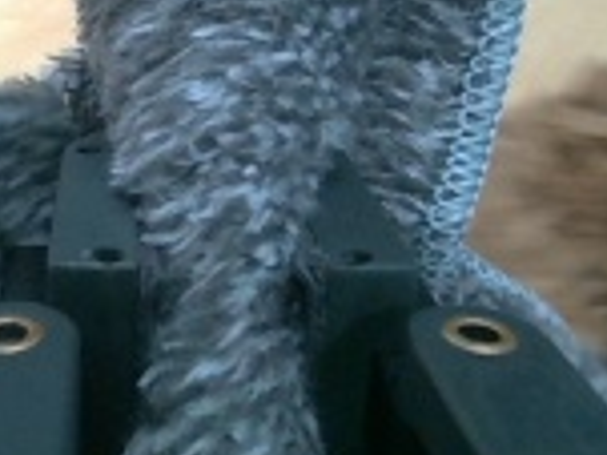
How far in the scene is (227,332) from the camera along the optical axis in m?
0.084

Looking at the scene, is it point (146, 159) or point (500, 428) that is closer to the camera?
point (500, 428)

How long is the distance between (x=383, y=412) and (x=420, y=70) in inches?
2.32

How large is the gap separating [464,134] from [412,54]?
0.014 m

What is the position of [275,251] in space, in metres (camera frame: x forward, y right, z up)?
(0.089, -0.003, -0.002)

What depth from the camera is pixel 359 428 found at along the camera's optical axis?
0.089 meters

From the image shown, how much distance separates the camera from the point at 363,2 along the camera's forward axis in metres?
0.106

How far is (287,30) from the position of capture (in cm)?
9.8

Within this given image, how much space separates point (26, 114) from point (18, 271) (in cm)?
2.5

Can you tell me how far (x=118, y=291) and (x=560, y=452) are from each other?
0.129 ft

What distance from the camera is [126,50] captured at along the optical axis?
0.323 ft

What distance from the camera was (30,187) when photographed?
0.104 m

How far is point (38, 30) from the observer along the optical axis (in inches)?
12.49

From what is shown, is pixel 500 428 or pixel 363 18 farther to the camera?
pixel 363 18

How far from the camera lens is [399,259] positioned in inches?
3.46

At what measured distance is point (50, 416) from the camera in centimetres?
6.4

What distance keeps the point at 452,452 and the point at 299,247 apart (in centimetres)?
2.9

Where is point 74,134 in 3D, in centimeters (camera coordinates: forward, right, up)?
(11.1, -3.0, 1.2)

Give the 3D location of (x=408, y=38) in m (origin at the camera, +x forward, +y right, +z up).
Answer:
(0.128, 0.014, 0.027)

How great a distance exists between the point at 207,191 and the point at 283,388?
21 millimetres

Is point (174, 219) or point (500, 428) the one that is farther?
point (174, 219)
